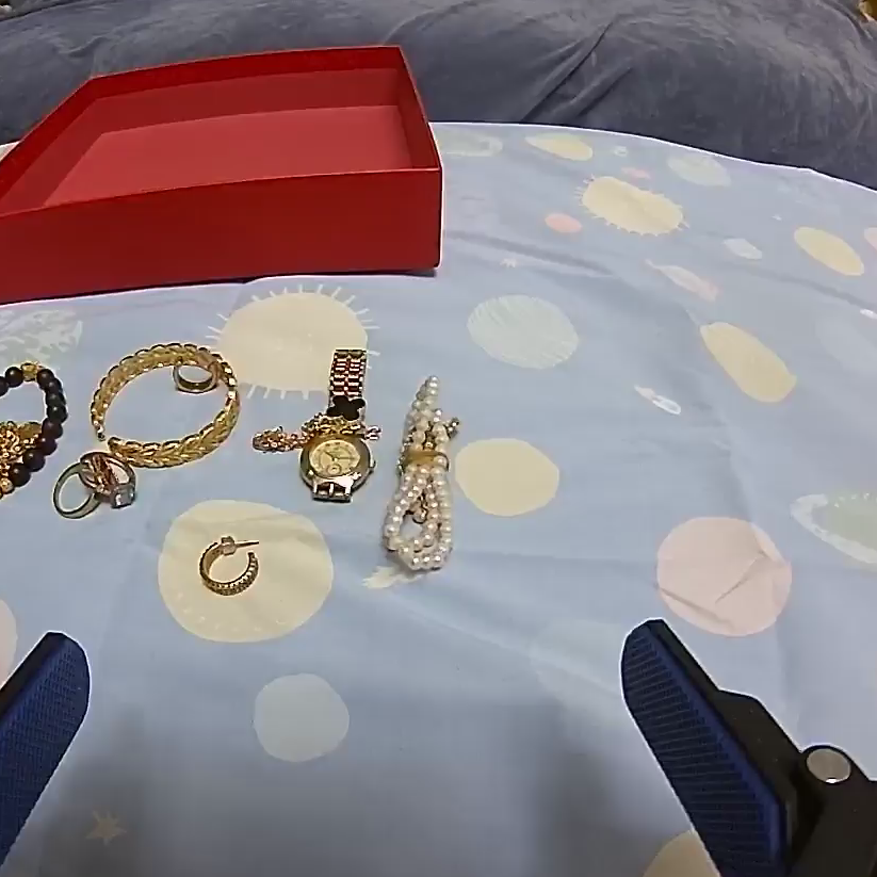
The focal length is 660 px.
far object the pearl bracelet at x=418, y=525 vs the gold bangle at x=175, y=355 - the gold bangle
